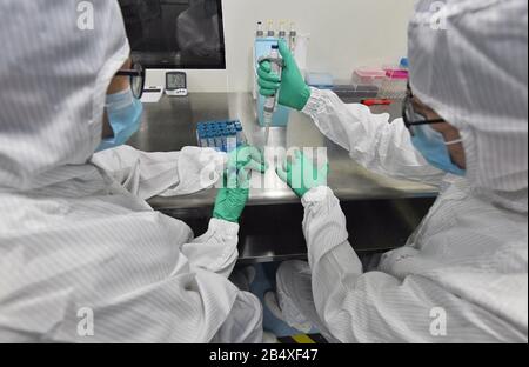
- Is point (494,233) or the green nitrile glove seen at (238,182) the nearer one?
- Point (494,233)
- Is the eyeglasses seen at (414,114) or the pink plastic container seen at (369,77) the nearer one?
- The eyeglasses
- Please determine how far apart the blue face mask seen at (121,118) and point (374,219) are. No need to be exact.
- Roughly 773 millimetres
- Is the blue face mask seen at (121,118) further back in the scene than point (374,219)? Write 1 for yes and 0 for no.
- 0
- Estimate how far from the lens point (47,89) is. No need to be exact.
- Roughly 571 millimetres
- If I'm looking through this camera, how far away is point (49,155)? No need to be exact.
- Roughly 588 millimetres
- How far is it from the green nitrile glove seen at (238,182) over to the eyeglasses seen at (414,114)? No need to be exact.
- Roughly 431 millimetres
